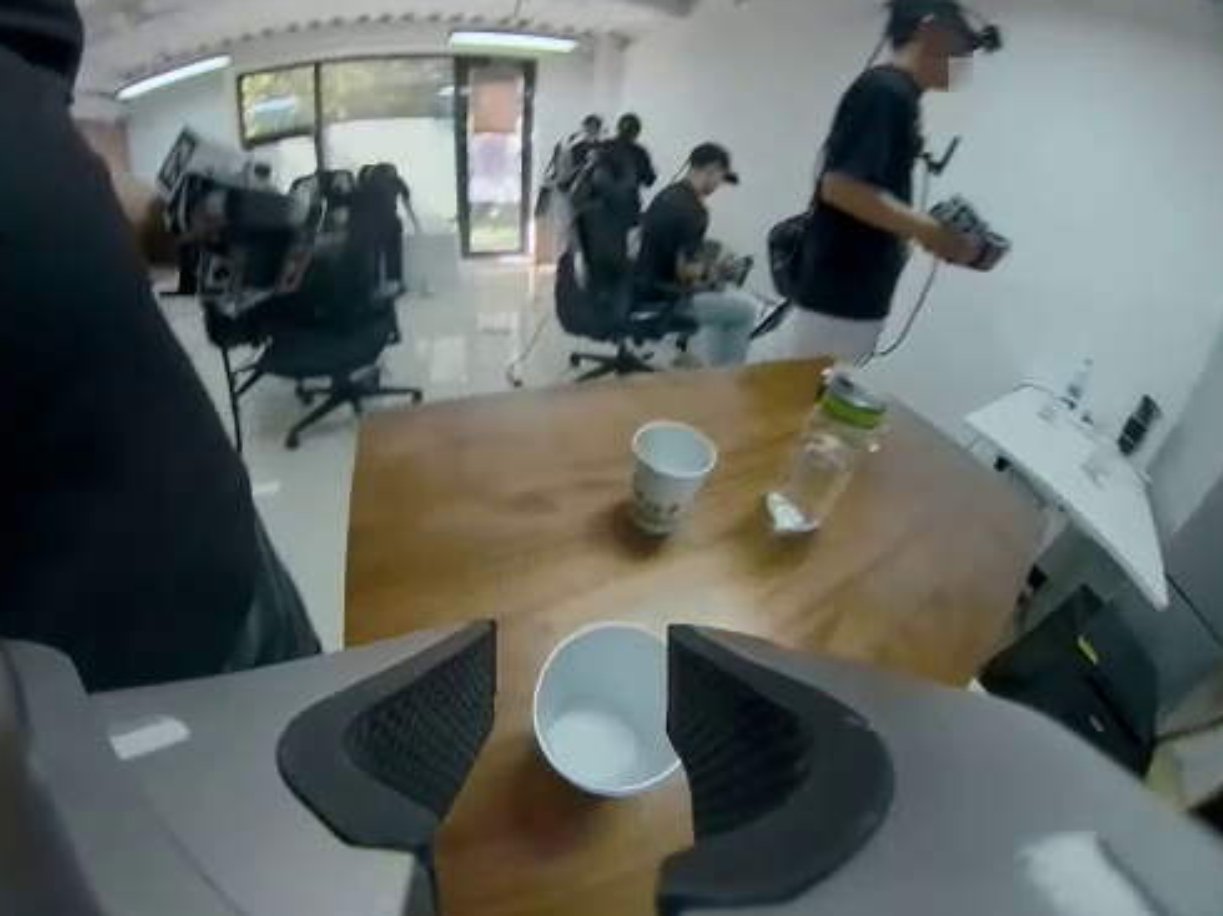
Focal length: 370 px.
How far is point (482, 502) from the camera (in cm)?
37.4
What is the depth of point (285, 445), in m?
1.427
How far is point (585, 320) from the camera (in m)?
1.609
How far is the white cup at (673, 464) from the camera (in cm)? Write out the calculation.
True size ≈ 10.3 cm
Edge pixels: (670, 531), (675, 423)
Size in the image = √((675 − 670)² + (531 − 423)²) = 108 px
Depth = focal length × true size ÷ size in the image = 370 × 10.3 ÷ 108 = 35.3 cm
